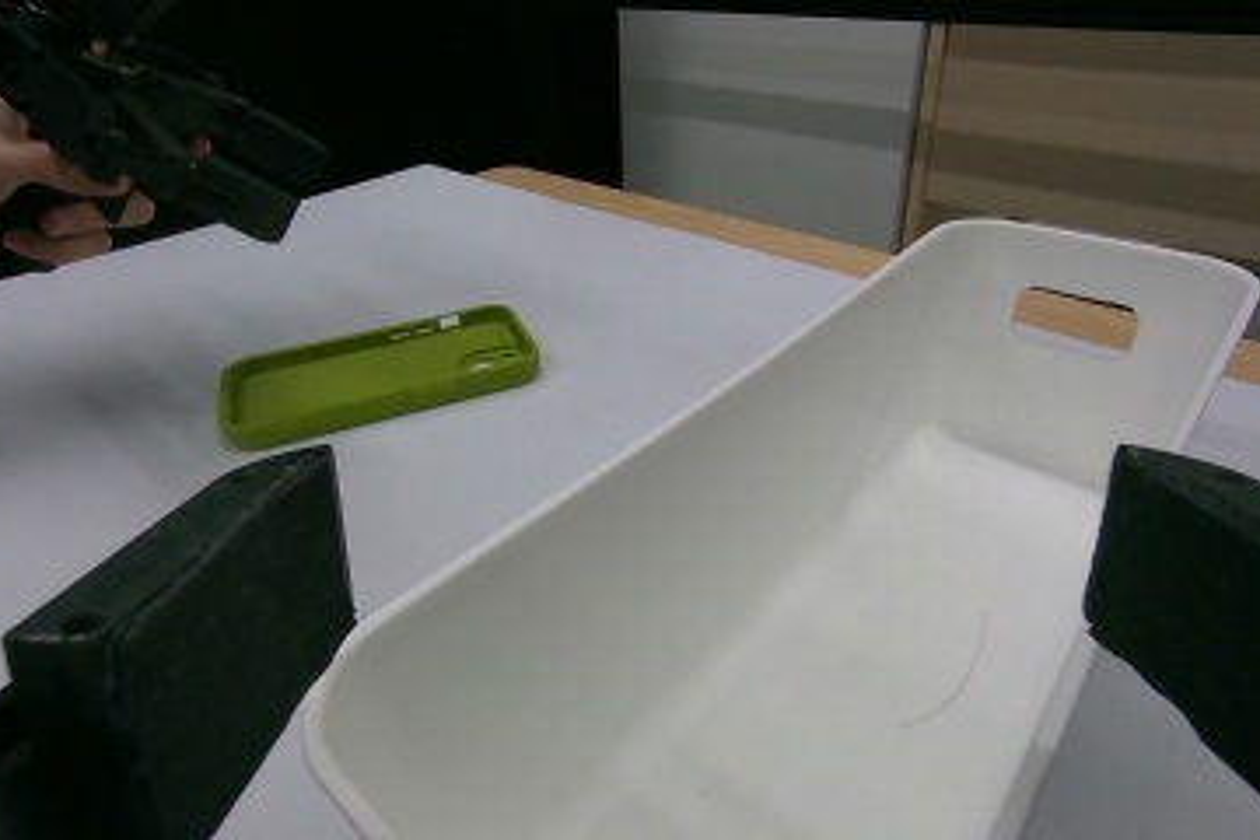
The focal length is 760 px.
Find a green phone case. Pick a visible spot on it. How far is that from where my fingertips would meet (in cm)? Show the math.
Where the fingertips would meet: at (706, 463), depth ≈ 11.2 cm
Green phone case: at (309, 390), depth ≈ 38.3 cm
Forward = object depth − fingertip depth = 38.3 − 11.2 = 27.1 cm
Right of the fingertips ≈ -17.8 cm
Down from the fingertips ≈ -2.1 cm
Distance = √(forward² + right² + down²) = √(27.1² + (-17.8)² + (-2.1)²) = 32.5 cm
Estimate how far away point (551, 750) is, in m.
0.184
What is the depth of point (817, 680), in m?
0.226
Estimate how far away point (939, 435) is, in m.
0.318
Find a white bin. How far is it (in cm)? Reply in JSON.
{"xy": [757, 649], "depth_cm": 23.6}
